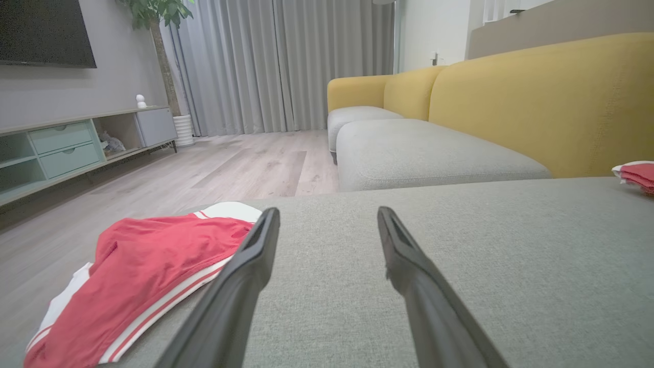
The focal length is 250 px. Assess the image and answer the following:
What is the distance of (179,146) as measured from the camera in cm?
296.7

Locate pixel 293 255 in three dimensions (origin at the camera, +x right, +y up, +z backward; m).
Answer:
(-0.040, -0.072, -0.298)

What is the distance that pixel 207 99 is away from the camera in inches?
136.19

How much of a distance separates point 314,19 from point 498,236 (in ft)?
12.150

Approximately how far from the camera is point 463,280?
0.243m

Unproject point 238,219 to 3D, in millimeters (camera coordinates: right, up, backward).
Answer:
(-133, -36, -378)

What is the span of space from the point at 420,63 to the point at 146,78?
115.57 inches

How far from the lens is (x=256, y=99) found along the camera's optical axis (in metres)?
3.491

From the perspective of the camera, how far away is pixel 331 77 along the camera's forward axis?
342.1cm

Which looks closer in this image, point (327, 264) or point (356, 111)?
point (327, 264)

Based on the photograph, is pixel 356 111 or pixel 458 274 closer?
pixel 458 274

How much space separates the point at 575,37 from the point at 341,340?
1406 millimetres

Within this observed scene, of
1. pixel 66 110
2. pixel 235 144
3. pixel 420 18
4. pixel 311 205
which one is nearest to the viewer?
pixel 311 205

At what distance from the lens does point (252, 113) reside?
3.557m

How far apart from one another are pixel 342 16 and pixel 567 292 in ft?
12.452

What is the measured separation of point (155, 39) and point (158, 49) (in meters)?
0.096

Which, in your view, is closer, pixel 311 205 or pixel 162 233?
pixel 162 233

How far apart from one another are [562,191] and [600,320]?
304 mm

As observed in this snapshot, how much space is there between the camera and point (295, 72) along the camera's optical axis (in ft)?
11.104

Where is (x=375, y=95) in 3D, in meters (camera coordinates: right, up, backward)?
(0.521, 1.080, -2.689)

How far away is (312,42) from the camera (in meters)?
3.260

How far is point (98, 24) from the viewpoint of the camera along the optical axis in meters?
2.091

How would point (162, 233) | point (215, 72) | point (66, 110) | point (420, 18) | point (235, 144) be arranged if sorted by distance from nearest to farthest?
point (162, 233) → point (66, 110) → point (420, 18) → point (235, 144) → point (215, 72)
